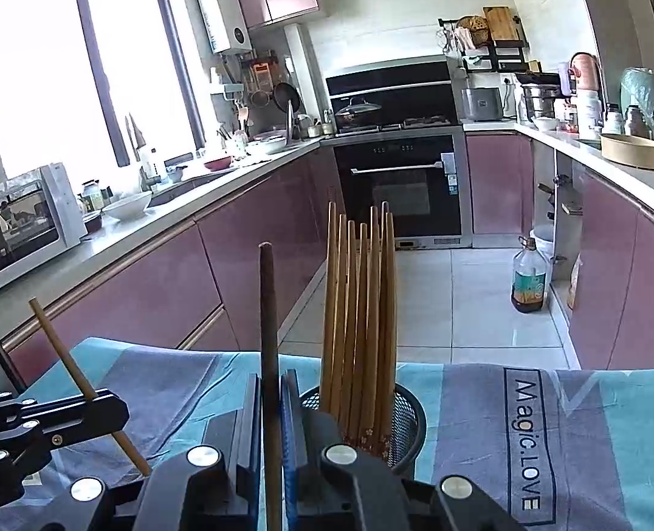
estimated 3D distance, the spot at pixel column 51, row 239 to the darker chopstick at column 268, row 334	0.96 meters
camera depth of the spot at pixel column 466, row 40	2.12 meters
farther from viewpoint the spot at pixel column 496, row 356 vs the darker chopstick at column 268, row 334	The spot at pixel column 496, row 356
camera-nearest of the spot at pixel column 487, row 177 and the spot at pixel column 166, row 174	The spot at pixel column 166, row 174
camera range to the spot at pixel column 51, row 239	0.78 meters
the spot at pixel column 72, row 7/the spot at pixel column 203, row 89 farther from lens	The spot at pixel column 203, row 89
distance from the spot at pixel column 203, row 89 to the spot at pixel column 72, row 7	1.05 meters
